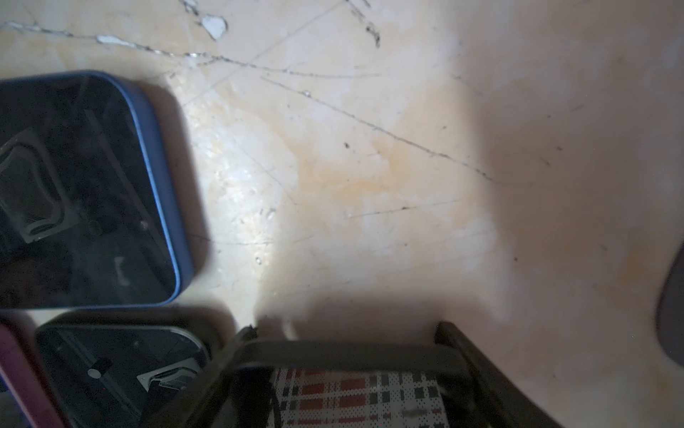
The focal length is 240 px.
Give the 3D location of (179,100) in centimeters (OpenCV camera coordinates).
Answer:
(-5.5, -3.3, 7.8)

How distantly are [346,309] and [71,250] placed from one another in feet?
0.321

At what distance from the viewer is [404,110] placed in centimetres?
7.6

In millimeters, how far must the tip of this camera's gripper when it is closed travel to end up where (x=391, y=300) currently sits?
25

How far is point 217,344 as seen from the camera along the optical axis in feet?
0.318

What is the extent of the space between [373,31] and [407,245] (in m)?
0.066

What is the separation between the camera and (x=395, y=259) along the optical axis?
89 mm

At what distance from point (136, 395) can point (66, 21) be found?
0.128m

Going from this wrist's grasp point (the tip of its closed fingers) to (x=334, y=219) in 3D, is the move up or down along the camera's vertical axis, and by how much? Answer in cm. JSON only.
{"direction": "up", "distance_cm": 4.7}

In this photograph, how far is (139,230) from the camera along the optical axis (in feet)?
0.259

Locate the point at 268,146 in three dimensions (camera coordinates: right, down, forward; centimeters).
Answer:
(-2.6, -2.0, 8.0)

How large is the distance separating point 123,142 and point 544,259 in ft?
0.477

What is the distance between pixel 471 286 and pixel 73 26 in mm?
155

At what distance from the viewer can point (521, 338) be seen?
9.6 cm

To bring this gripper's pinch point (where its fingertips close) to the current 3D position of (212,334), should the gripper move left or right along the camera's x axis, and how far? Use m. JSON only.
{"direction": "left", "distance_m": 0.053}

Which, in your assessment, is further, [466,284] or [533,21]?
[466,284]

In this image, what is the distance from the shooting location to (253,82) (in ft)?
0.248

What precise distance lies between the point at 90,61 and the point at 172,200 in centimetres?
4.7

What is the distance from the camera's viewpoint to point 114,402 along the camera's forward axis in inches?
3.96

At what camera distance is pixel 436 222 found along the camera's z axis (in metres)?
0.085

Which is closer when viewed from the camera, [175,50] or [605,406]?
[175,50]

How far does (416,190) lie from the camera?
82 mm

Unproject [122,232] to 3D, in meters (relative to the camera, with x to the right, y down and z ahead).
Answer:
(-0.074, 0.007, 0.079)

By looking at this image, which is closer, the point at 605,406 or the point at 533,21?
the point at 533,21

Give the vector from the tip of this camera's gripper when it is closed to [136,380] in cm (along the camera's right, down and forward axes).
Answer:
(-8.4, 1.4, 0.2)
